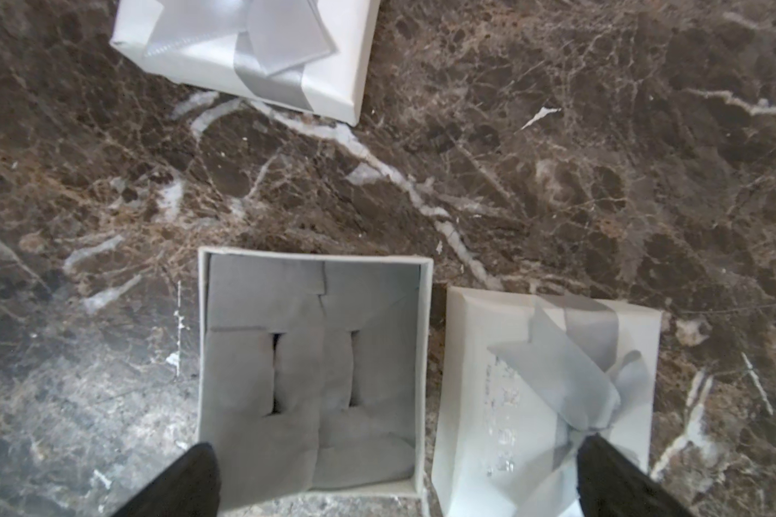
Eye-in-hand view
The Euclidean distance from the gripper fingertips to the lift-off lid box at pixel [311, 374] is 3.6 centimetres.
